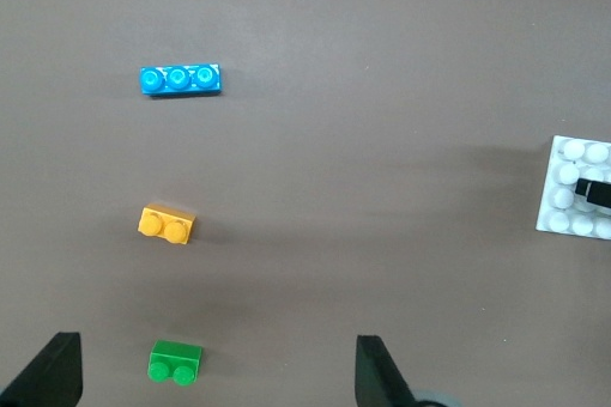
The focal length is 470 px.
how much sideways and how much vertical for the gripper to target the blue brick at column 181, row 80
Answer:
Shift 7.1 centimeters to the left and 13.2 centimeters up.
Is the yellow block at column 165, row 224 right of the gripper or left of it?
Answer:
Left, as far as I can tell.
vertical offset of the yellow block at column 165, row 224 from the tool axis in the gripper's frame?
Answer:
For the arm to point straight at the yellow block at column 165, row 224, its up/down shift in the tool frame is 4.0 centimeters down.
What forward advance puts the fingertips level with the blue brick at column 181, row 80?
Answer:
39.2 centimeters.
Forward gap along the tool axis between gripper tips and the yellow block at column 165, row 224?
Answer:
Still 40.0 centimeters.
